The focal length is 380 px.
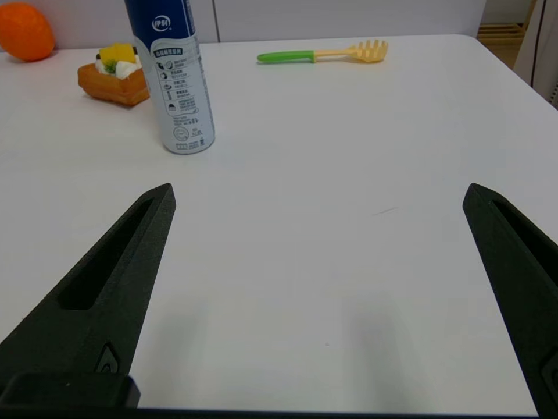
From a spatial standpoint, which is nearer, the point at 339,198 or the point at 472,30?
the point at 339,198

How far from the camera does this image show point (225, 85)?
0.440m

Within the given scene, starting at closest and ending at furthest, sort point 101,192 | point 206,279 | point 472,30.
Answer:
1. point 206,279
2. point 101,192
3. point 472,30

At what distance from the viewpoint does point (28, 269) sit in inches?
9.38

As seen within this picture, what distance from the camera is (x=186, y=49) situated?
0.925 ft

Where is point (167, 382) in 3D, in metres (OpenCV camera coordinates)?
(-0.052, 0.081, 0.176)

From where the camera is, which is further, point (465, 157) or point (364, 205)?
point (465, 157)

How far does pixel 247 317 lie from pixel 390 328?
0.243 feet

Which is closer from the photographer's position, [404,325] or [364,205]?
[404,325]

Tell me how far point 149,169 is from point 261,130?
10.8cm

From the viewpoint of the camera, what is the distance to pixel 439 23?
0.535m

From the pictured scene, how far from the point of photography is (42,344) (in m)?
0.070

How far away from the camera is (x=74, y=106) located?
0.427 m

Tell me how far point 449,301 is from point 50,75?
1.833 ft

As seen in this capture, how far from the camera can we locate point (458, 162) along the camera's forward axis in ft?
0.962

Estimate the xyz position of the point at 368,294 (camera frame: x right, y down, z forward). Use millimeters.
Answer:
(49, 46, 205)

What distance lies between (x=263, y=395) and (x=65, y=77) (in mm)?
506

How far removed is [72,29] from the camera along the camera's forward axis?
0.577 m

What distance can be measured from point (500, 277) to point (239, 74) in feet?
1.392

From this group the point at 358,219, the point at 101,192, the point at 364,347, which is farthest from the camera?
the point at 101,192

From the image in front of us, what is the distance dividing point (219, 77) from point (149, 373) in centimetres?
37.3

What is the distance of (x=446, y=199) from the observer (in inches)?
10.25

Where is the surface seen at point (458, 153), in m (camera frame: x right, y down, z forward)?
(0.146, -0.046, 0.303)
